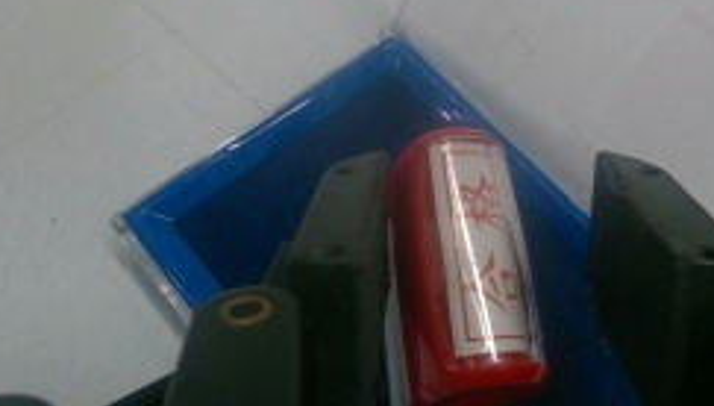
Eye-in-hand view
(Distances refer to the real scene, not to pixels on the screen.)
Judging from the image, how far is the spot at pixel (671,139) from the spot at pixel (95,260)?
Answer: 159 millimeters
How far is the spot at pixel (659,228) from me, looking through this camera?
Answer: 75 millimeters
Is the spot at pixel (671,139) more remote from the camera than the spot at pixel (274,248)? Reply YES or NO.
Answer: YES
